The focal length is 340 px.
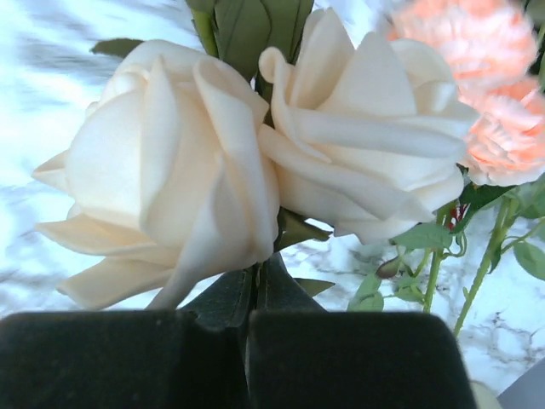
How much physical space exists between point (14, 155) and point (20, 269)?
9.8 centimetres

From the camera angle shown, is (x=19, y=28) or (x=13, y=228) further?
(x=13, y=228)

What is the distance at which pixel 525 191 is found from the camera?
0.198 m

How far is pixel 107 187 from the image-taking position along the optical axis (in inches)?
3.36

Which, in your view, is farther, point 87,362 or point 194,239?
point 194,239

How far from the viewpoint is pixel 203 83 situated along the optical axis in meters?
0.081

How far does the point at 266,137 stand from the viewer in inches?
3.58

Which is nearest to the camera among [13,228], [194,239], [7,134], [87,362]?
[87,362]

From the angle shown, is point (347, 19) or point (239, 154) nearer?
point (239, 154)

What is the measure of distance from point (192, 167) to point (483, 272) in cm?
25.3

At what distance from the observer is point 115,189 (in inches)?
3.33

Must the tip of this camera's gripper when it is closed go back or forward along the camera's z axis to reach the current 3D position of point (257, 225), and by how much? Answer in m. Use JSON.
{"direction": "back", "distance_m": 0.061}

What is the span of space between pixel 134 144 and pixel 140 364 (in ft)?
0.207

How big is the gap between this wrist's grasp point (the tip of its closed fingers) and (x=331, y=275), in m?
0.142

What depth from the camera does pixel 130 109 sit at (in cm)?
8.3

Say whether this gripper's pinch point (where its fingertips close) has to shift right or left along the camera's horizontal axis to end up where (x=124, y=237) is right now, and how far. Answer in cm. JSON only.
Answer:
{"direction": "left", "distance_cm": 3.4}

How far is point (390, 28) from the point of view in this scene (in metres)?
0.191

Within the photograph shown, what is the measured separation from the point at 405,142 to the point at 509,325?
319mm

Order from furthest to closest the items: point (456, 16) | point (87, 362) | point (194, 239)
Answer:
point (456, 16), point (194, 239), point (87, 362)

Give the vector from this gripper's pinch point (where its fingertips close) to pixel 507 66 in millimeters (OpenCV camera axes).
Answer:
(114, -84, 3)

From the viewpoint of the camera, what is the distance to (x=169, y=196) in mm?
80

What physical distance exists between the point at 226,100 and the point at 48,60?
17.4 centimetres

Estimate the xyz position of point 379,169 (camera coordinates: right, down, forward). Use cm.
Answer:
(2.9, -1.0, 9.2)

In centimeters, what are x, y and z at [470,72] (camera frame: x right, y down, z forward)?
(9.0, -6.1, 15.1)

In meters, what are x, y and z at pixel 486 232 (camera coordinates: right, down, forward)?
(0.168, 0.020, 0.262)

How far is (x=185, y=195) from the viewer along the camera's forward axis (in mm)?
80

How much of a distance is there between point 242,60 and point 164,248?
0.212 feet
